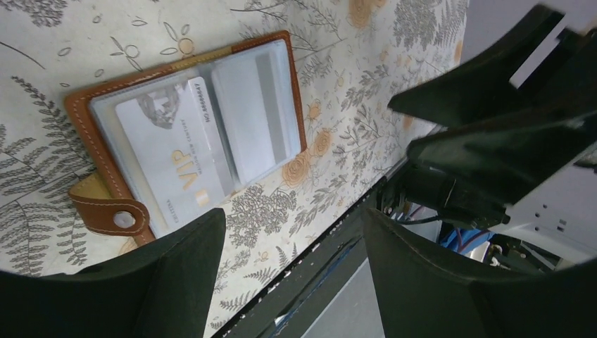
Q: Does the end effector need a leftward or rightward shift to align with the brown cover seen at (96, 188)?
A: My answer: left.
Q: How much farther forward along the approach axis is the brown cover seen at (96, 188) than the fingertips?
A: 14 millimetres or so.
